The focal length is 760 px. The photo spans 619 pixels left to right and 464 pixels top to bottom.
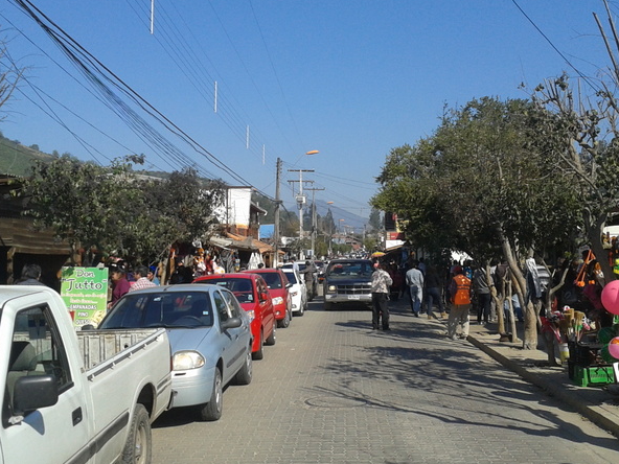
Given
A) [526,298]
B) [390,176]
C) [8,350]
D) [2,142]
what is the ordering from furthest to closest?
1. [390,176]
2. [2,142]
3. [526,298]
4. [8,350]

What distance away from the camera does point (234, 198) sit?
53724 mm

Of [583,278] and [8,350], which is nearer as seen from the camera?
[8,350]

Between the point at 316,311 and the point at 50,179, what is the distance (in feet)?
53.8

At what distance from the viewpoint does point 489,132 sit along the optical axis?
29.3 metres

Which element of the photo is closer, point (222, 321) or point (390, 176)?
point (222, 321)

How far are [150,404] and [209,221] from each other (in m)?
17.8

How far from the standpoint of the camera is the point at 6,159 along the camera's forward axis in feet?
81.1

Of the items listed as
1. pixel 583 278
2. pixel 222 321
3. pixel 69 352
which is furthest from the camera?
pixel 583 278

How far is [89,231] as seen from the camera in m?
15.1

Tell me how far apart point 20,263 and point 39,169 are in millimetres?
6229

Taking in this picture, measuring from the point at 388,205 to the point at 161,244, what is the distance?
74.3ft

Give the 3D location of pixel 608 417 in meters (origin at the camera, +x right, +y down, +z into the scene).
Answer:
(3.43, 2.13, 8.85)

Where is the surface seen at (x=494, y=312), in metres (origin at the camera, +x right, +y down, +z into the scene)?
(6.17, 2.71, 25.56)

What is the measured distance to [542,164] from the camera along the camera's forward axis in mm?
12834

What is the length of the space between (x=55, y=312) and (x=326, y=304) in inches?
984

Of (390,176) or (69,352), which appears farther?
(390,176)

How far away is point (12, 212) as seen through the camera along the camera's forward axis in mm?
18161

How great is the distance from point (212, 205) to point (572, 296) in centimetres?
1432

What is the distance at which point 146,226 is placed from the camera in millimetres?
18910

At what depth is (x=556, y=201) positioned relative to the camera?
13906 mm

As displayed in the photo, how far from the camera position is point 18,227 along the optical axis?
60.8ft

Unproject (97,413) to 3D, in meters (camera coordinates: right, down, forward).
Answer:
(-1.45, 1.24, 5.20)
